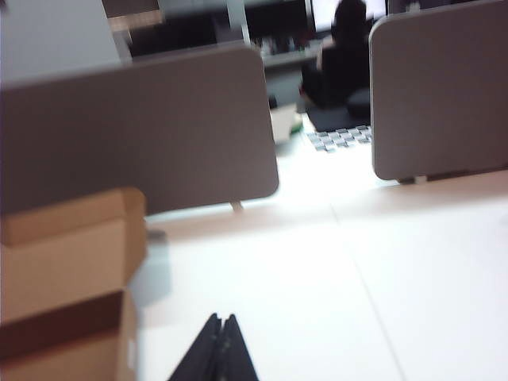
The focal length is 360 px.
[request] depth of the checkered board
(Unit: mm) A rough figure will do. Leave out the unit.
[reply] 1107
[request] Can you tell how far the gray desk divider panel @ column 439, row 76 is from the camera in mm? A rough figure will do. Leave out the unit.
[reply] 676
